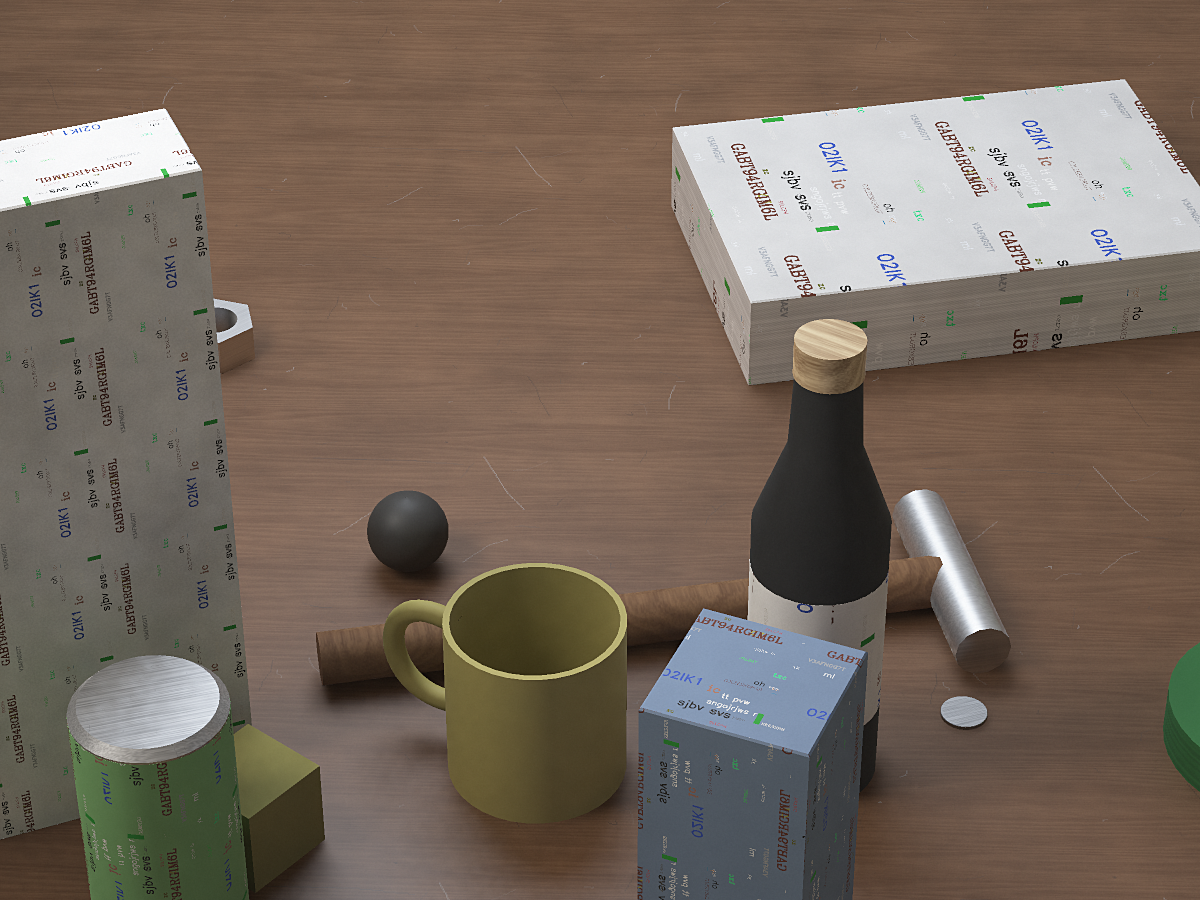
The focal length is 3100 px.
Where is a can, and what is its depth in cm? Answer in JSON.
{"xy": [157, 782], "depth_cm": 123.8}
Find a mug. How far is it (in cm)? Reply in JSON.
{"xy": [527, 720], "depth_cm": 133.9}
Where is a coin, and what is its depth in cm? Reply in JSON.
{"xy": [963, 713], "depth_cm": 143.1}
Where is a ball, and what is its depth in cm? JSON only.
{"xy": [407, 531], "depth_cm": 149.3}
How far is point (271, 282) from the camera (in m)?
1.73
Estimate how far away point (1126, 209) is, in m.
1.69
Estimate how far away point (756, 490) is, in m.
1.57
